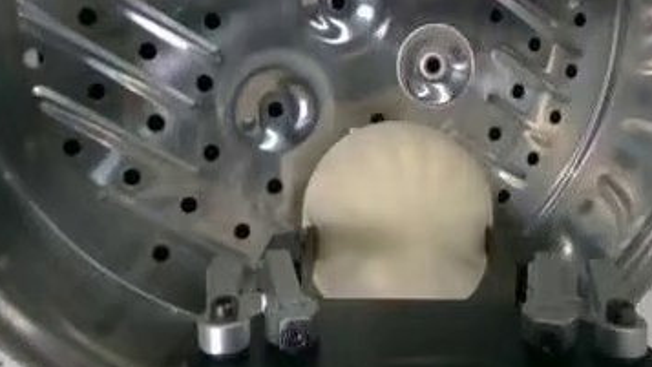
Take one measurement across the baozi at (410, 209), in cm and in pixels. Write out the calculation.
Physical span ≈ 7.3 cm
Edges: (304, 209), (492, 209)
Apparent span = 492 - 304 = 188 px
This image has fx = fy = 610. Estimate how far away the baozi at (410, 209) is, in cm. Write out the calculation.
Depth = focal length · physical span / apparent span = 610 · 7.3 / 188 = 23.7 cm
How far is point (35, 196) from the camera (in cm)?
21.4
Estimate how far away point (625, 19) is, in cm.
28.2
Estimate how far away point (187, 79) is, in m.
0.234
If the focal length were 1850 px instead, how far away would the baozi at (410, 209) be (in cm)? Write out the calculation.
Depth = focal length · physical span / apparent span = 1850 · 7.3 / 188 = 71.8 cm
